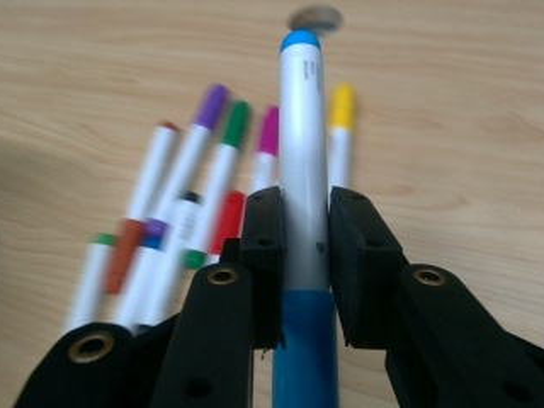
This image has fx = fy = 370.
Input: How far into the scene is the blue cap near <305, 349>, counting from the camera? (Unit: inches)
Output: The blue cap near <305, 349> sits about 3.4 in away.
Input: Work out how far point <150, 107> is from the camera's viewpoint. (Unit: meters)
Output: 0.316 m, roughly.
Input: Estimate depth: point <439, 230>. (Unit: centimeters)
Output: Depth: 22.1 cm.
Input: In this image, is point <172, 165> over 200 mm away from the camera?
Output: Yes
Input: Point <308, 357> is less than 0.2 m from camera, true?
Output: Yes
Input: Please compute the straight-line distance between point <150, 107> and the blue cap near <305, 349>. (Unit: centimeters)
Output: 28.1 cm or so.
